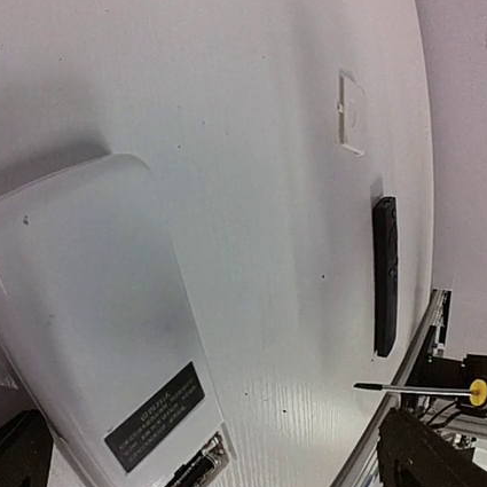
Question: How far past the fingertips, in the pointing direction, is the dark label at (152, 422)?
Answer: Roughly 1.1 cm ahead of the tips.

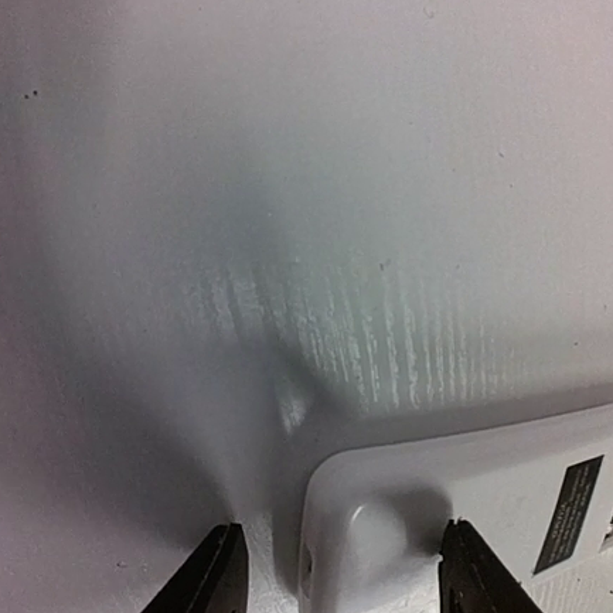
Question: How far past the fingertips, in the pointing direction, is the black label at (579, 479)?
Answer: Roughly 2.0 cm ahead of the tips.

